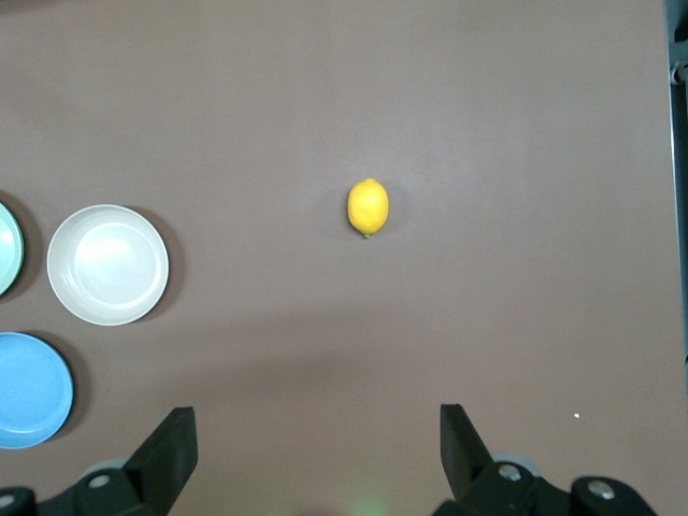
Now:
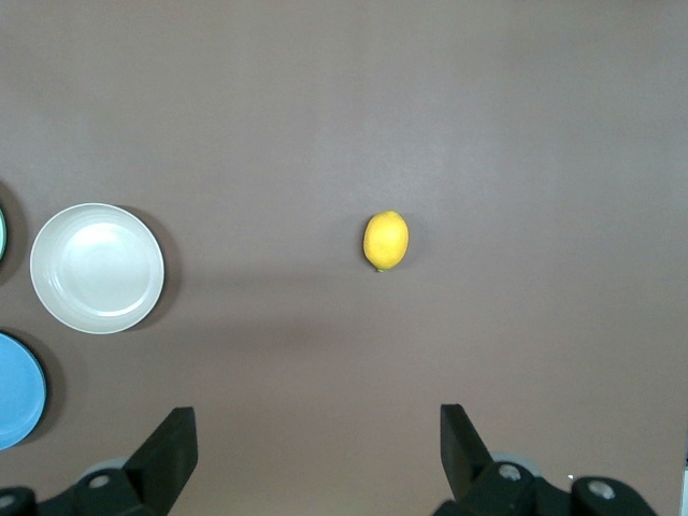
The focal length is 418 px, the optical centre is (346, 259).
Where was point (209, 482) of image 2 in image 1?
[231, 457]
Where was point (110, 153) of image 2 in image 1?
[109, 158]
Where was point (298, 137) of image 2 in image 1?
[277, 123]
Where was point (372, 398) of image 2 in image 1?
[375, 359]
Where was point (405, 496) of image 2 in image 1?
[418, 451]
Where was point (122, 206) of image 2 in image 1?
[124, 206]
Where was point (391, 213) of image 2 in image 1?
[370, 180]
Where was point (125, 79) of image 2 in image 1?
[115, 90]
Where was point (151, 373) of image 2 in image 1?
[166, 358]
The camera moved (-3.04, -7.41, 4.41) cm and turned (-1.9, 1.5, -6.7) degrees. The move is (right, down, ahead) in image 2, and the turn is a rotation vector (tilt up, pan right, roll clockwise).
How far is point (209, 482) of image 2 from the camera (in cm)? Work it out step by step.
In image 1: (231, 457)
Lens distortion: small
Without the rotation = (231, 457) rotated by (1.9, -1.5, 6.7) degrees = (199, 427)
Shift in y = 427 - 482 = -55 px
Pixels from centre = 427 - 259 = 168 px
Depth = (focal length × move down - pixels from centre × move ahead) / shift = (418 × (-7.41) - 168 × 4.41) / (-55) = (-3097.38 - 740.88) / (-55) = -3838.26 / (-55) = 69.8 cm
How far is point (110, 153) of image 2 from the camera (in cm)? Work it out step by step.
In image 1: (109, 158)
Lens distortion: small
Without the rotation = (109, 158) rotated by (1.9, -1.5, 6.7) degrees = (107, 113)
Shift in y = 113 - 153 = -40 px
Pixels from centre = 113 - 259 = -146 px
Depth = (focal length × move down - pixels from centre × move ahead) / shift = (418 × (-7.41) - (-146) × 4.41) / (-40) = (-3097.38 - (-643.86)) / (-40) = -2453.52 / (-40) = 61.3 cm
